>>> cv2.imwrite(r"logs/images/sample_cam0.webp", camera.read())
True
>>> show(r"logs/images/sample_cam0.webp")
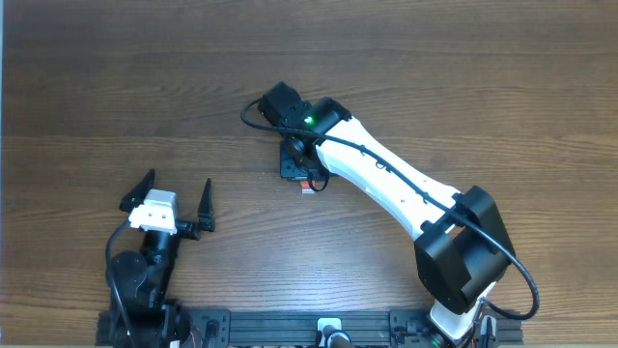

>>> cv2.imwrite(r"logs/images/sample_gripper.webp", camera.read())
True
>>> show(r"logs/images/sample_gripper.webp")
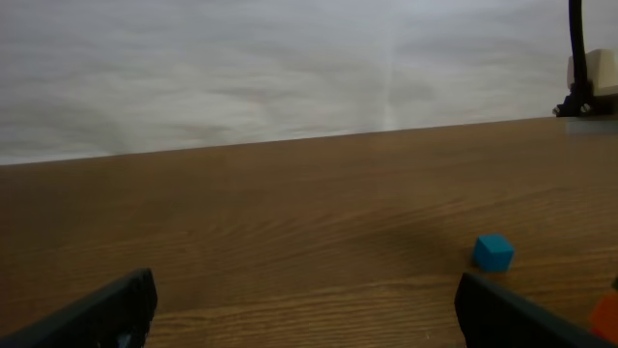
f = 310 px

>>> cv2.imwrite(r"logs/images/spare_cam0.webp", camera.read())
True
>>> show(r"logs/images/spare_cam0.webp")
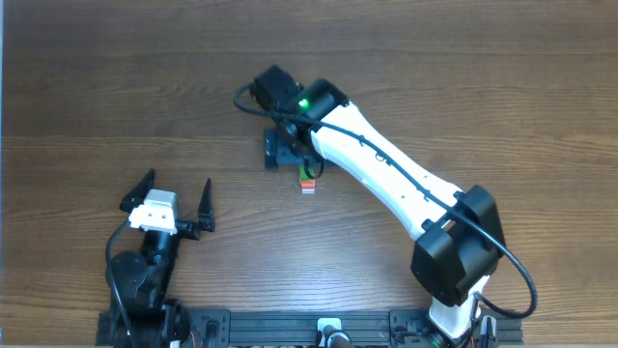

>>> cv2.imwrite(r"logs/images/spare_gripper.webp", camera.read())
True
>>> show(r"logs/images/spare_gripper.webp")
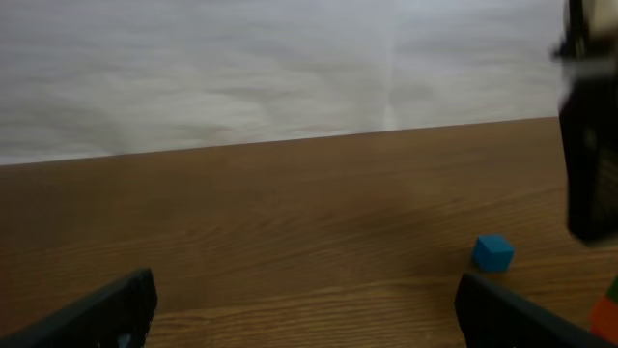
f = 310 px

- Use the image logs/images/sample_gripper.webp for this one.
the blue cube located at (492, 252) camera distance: 312 millimeters
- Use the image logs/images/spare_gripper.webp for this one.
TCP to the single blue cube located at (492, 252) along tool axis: 185 millimeters
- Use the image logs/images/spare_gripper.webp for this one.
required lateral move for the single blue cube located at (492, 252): right
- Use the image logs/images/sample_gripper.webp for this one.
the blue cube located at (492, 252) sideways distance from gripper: right by 180 millimeters
